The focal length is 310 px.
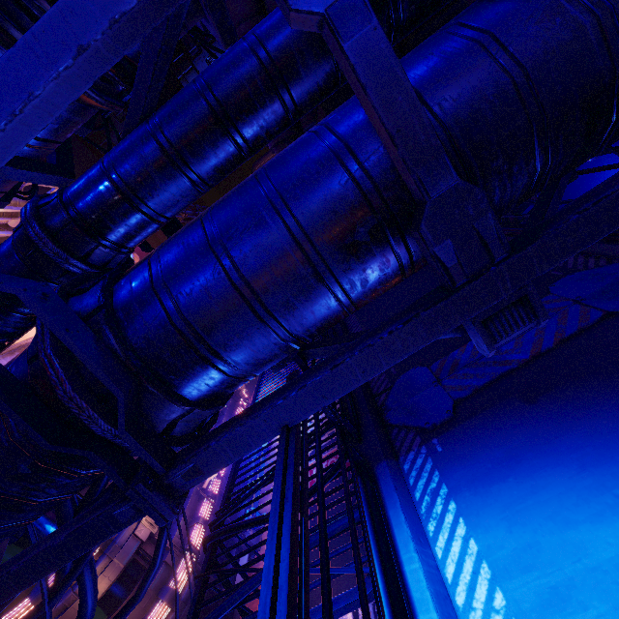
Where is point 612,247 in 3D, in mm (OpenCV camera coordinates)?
(3502, -720, 3574)

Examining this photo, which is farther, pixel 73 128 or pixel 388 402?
pixel 388 402

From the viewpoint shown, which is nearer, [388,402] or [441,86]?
[441,86]

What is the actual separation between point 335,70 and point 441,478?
135 inches

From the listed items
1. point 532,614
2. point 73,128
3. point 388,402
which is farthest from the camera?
point 388,402

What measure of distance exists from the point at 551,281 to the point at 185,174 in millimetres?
4364

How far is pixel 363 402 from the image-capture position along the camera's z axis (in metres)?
3.91

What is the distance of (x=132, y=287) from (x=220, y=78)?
1.69 metres

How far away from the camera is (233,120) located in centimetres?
241

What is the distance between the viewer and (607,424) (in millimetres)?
2205

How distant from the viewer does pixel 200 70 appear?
6950cm

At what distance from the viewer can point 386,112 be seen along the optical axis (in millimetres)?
1466

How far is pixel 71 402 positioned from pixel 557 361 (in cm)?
394

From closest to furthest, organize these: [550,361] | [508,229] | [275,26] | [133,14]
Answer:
[133,14], [275,26], [550,361], [508,229]

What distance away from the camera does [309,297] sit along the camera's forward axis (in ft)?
6.75

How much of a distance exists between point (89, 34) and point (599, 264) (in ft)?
16.4

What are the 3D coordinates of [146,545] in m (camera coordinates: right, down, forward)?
(-8.37, 12.14, 15.89)

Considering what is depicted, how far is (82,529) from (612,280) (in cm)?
525

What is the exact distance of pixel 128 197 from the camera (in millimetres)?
2535

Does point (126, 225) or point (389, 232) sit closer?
point (389, 232)

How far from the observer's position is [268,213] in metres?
1.95

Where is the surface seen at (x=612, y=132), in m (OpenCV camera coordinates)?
(1.93, -1.12, 1.97)

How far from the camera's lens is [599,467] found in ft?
6.64
